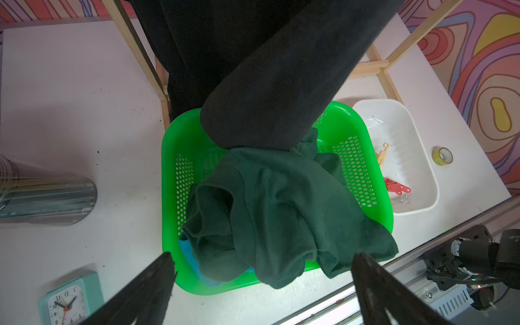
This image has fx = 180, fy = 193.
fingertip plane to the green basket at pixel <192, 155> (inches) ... 10
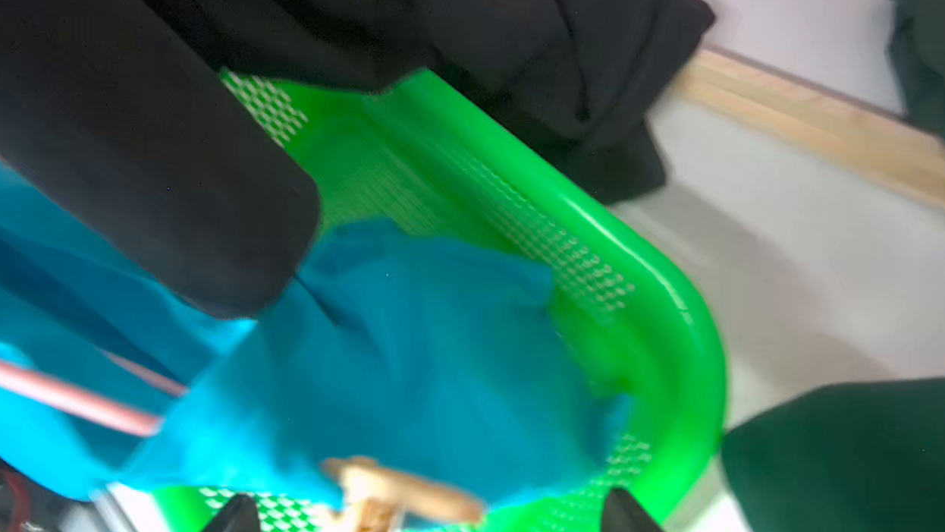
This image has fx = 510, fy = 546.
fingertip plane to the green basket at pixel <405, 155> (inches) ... 12
